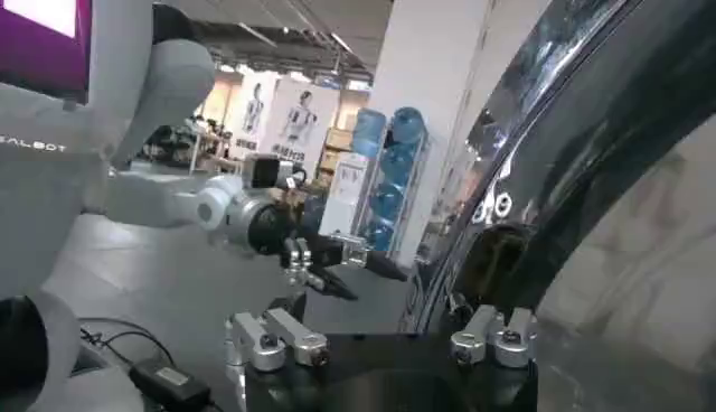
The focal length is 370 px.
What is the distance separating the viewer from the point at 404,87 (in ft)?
13.41

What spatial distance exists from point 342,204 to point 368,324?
187.7 centimetres

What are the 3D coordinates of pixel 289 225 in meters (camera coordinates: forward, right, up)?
(0.466, -0.092, -0.015)

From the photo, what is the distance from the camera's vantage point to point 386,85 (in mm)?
4162

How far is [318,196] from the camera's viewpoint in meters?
3.85

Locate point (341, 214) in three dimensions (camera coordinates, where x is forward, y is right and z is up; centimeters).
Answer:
(357.6, -19.8, -1.0)

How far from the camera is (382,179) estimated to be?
3564 millimetres

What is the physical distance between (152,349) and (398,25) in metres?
4.13

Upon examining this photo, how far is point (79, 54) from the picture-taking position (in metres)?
0.35

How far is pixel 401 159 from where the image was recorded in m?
3.52

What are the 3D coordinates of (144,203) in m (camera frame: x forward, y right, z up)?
(0.548, -0.324, 0.015)

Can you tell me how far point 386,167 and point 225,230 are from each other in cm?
310.2

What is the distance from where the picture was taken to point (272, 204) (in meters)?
0.48

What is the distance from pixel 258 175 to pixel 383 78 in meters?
4.00

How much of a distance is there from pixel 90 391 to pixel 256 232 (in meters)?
0.35

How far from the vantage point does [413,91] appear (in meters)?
4.04

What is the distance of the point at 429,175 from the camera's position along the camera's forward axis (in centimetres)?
389.1

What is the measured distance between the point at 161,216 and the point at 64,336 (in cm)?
18.9

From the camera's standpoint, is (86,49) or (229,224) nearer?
(86,49)
